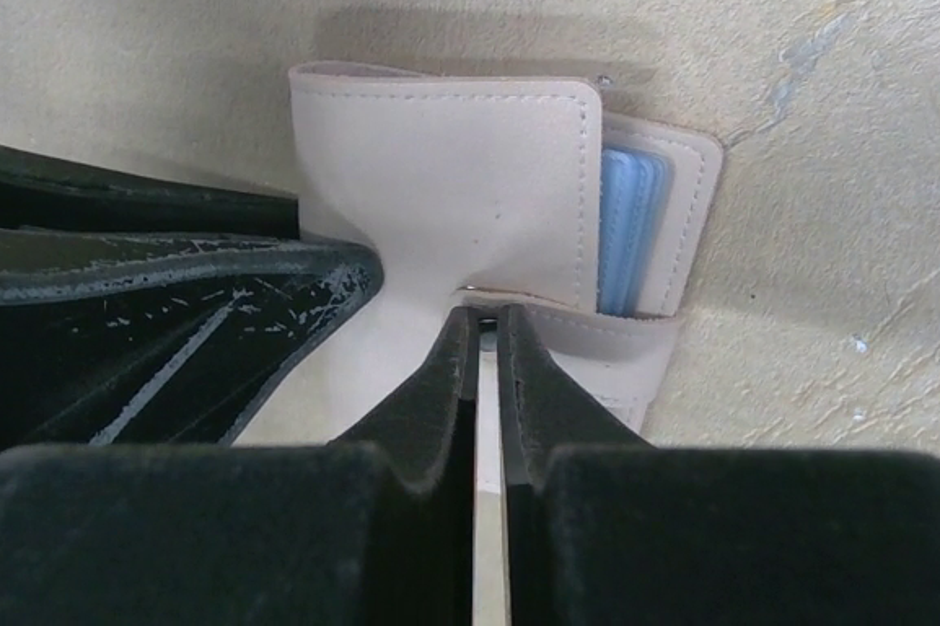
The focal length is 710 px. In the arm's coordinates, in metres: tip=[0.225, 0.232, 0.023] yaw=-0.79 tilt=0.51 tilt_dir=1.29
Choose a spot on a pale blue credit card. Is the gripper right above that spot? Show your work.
Pale blue credit card: pixel (632, 168)
Where the gripper would land: (512, 273)
Gap right in the picture ≈ 0.027 m
Gap up in the picture ≈ 0.031 m
Picture right, in the arm's axes = (cos(yaw), sin(yaw)) = (cos(-0.79), sin(-0.79)) = (0.704, -0.710)
Picture up, in the arm's axes = (-sin(yaw), cos(yaw)) = (0.710, 0.704)
Move = gap right · picture right + gap up · picture up = 0.027 · (0.704, -0.710) + 0.031 · (0.710, 0.704) = (0.041, 0.003) m
Goal = tip + move = (0.225, 0.232) + (0.041, 0.003) = (0.266, 0.235) m
Length of the move = √(0.041² + 0.003²) = 0.041 m
Lined up (within 0.02 m)? 0.041 ≥ 0.02, so no
